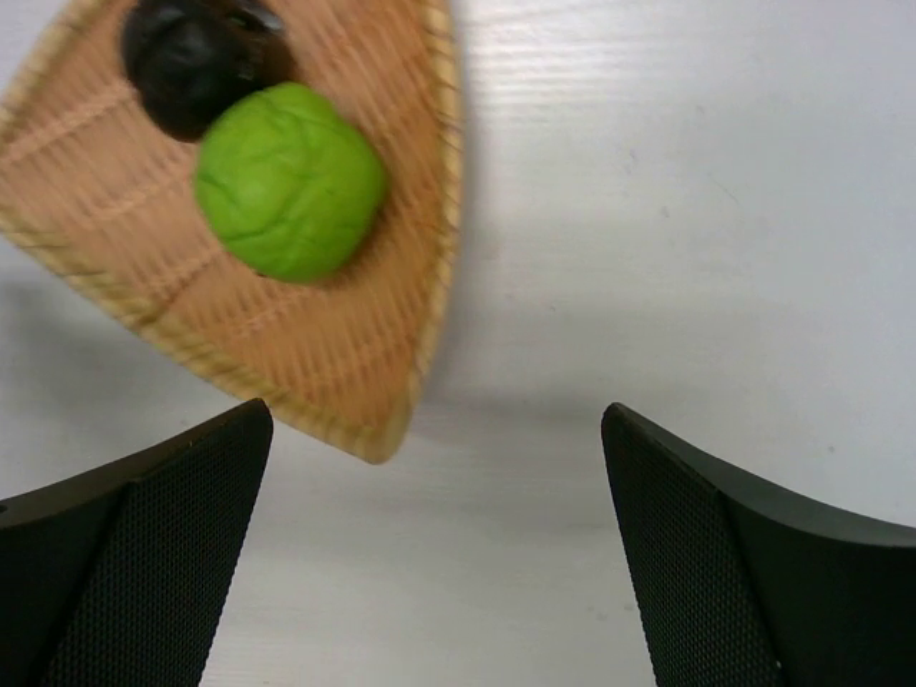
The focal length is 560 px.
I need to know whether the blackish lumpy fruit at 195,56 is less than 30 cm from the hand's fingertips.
yes
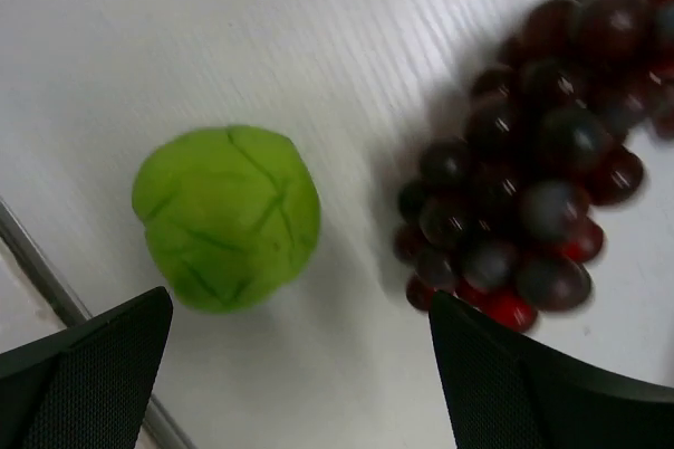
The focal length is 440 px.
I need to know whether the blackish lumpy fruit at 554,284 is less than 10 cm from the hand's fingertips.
yes
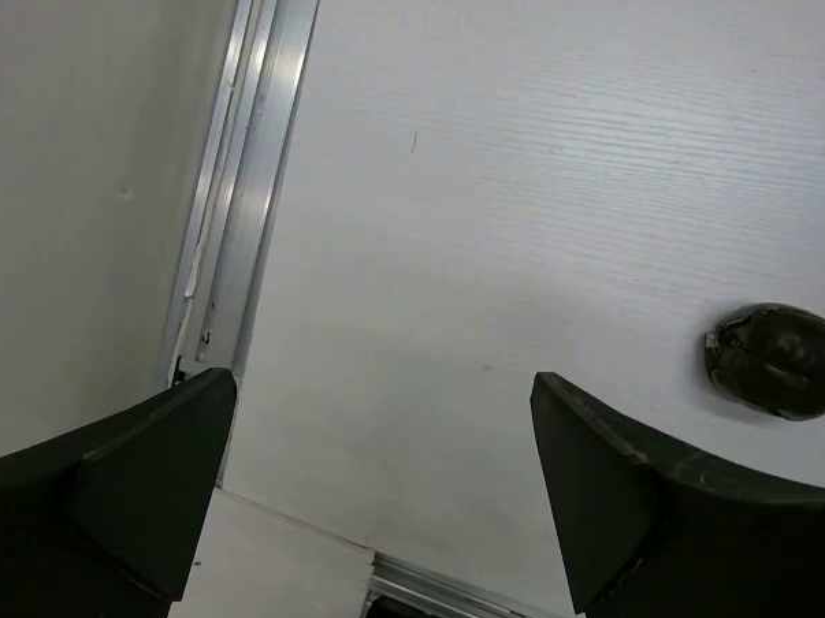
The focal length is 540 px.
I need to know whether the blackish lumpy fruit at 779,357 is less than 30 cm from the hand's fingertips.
yes
